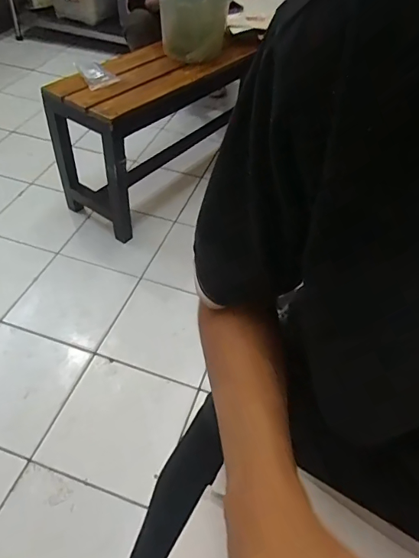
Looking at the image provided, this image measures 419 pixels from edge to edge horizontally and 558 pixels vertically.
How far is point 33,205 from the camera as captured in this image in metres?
1.676

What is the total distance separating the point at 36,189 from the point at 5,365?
2.778 feet

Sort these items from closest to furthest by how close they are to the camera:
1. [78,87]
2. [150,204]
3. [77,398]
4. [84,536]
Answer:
[84,536] < [77,398] < [78,87] < [150,204]

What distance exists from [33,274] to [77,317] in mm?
262

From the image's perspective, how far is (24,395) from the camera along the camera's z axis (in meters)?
1.124

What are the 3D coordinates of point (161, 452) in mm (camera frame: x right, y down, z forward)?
(-115, 416, 1047)

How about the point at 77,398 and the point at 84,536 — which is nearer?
the point at 84,536

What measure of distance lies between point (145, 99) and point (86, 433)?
0.921m

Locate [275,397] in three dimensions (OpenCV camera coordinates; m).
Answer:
(0.043, 0.078, 0.286)

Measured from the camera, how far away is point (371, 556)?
1.490ft

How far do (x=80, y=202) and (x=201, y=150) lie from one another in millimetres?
592

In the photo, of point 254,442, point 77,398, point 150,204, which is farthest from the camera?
point 150,204

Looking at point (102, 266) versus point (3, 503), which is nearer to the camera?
point (3, 503)

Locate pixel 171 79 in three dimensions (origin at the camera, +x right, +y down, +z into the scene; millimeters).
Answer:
(-118, -620, 1328)

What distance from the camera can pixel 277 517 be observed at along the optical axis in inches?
8.54

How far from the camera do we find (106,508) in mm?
950

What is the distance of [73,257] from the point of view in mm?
1479

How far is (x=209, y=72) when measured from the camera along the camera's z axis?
1.395 m

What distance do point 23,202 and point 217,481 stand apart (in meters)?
1.580

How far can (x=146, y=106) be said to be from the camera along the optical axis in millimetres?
1217

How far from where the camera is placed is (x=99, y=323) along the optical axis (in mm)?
1343

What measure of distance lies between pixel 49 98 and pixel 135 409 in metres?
0.897

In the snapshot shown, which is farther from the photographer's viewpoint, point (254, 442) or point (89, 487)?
point (89, 487)
